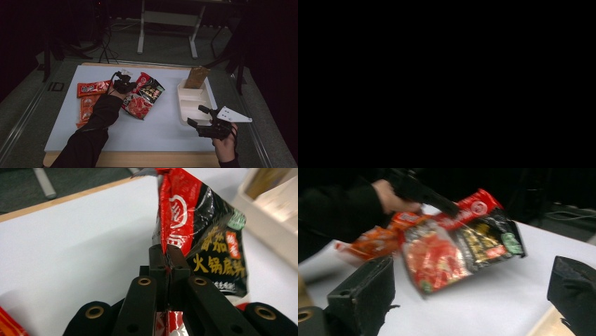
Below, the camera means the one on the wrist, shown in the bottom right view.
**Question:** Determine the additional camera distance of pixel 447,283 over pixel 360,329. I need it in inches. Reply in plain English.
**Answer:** About 11.0 inches.

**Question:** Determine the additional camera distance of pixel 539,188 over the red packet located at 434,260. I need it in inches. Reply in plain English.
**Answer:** About 53.8 inches.

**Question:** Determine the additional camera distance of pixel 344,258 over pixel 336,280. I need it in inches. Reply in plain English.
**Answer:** About 2.4 inches.

